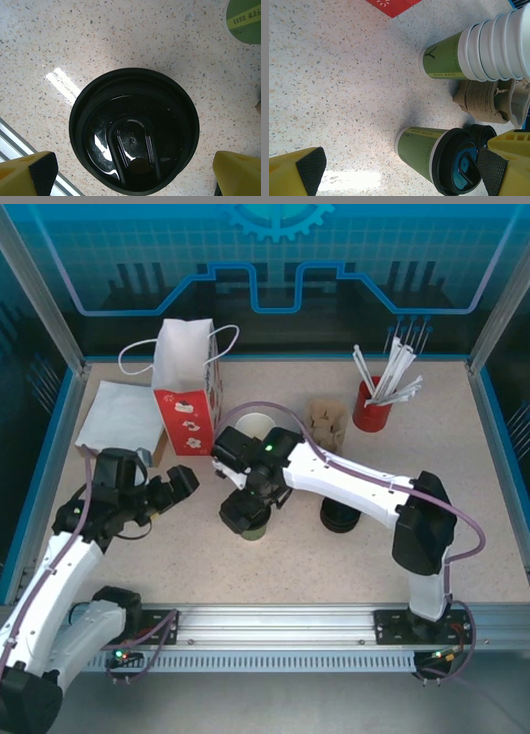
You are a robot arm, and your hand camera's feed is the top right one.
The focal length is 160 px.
Question: how far the spot at (x=410, y=74) from the cardboard carrier at (x=481, y=106)
Answer: about 0.151 metres

Question: What distance is the cardboard carrier at (x=481, y=106) from the camera at?
Answer: about 0.306 metres

Question: Find out if the spot at (x=410, y=74) is farther than 0.6 metres from the camera
Answer: no

Question: Let me know the depth of the spot at (x=501, y=116).
Answer: about 0.311 metres

